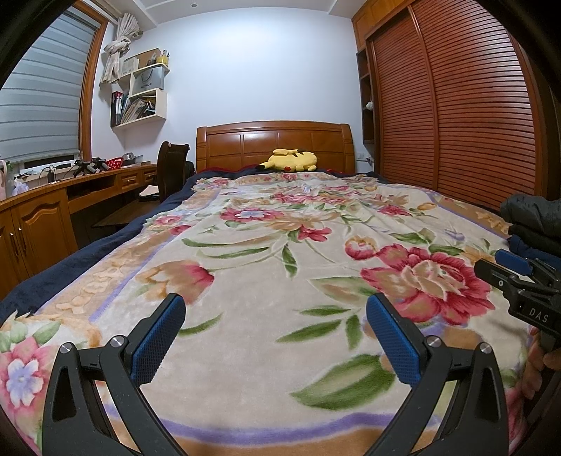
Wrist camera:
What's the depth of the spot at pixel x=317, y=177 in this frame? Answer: approx. 1.40 m
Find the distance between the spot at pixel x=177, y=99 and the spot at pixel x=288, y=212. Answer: approx. 1.76 m
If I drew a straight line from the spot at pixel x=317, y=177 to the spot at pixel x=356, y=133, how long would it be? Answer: approx. 0.87 m
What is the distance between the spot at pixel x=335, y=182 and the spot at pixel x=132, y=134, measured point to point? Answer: approx. 1.93 m
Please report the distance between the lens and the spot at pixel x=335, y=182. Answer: approx. 1.28 m
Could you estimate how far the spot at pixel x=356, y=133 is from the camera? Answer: approx. 1.80 m
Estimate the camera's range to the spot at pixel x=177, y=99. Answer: approx. 1.57 m
